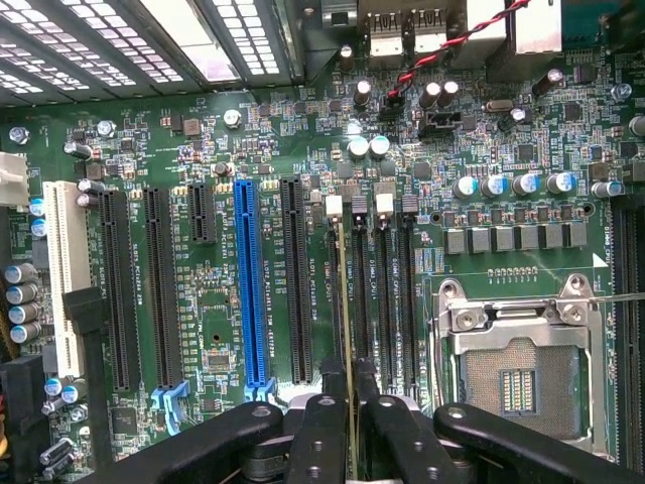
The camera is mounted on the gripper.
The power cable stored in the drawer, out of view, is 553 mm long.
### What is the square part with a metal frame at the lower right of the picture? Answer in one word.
Socket

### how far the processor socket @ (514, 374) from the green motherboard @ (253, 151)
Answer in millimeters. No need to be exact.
154 mm

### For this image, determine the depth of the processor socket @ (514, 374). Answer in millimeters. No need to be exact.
175 mm

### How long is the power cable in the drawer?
553 mm long

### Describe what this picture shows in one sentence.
A black gripper reaches over a green computer circuit board with black, blue and white slots, small metal cylinders and a metal-framed square socket.

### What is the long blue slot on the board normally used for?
It is used for plugging an expansion card, such as a graphics card, into the computer.

